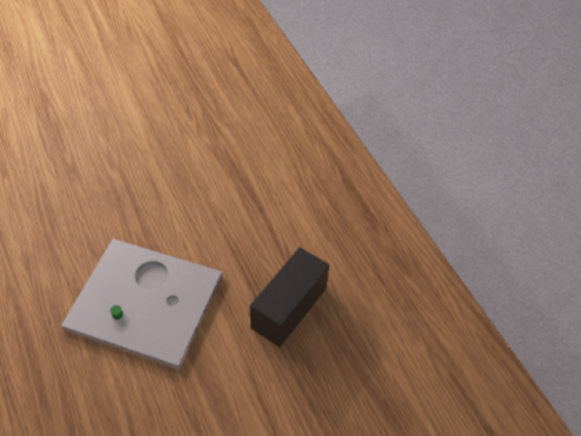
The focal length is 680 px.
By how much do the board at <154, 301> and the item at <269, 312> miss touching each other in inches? Roughly 2in.
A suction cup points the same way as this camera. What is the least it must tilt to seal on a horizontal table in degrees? Roughly 37°.
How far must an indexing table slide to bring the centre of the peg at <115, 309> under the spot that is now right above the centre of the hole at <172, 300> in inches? Roughly 2in.
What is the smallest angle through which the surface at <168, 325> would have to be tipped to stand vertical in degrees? Roughly 90°.
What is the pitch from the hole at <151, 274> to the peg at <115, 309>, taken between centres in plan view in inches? Roughly 2in.
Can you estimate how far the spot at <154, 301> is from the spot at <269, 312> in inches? Roughly 5in.
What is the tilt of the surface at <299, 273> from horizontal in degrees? Roughly 0°.
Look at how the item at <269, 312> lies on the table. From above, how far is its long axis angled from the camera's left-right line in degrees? Roughly 55°.
